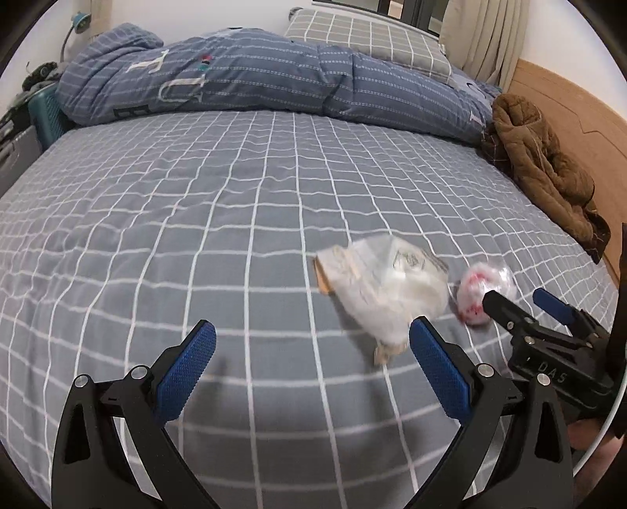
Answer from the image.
[request] From the camera, how far is the spot at pixel (391, 360), in millimetres? Digits only.
[reply] 163
[request] Need to know the nearer one: the spot at pixel (148, 378) or the spot at pixel (478, 86).
[reply] spot at pixel (148, 378)
[request] hey which is further back, the spot at pixel (264, 234) or the spot at pixel (214, 386)
[reply] spot at pixel (264, 234)
[request] distance from camera to the spot at pixel (194, 428), in millimetres? Digits only.
[reply] 111
[request] Could you work out the distance between the spot at pixel (391, 360) and the spot at pixel (194, 428), in millimetres? Digits only.
[reply] 148
[request] Between the spot at pixel (478, 86) and the spot at pixel (148, 378), how far is it, in millimetres? Digits only.
[reply] 1276
